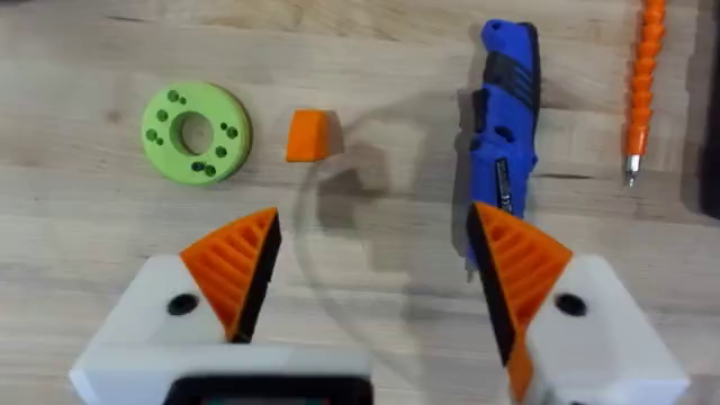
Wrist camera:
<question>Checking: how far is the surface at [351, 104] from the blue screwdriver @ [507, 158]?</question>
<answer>5.5 inches</answer>
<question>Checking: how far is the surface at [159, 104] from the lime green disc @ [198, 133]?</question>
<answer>1.5 inches</answer>
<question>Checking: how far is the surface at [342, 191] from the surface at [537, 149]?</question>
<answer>7.0 inches</answer>
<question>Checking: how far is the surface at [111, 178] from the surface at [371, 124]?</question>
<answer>9.5 inches</answer>
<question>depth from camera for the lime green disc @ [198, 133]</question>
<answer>14.4 inches</answer>
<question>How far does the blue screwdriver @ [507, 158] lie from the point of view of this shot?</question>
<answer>12.8 inches</answer>
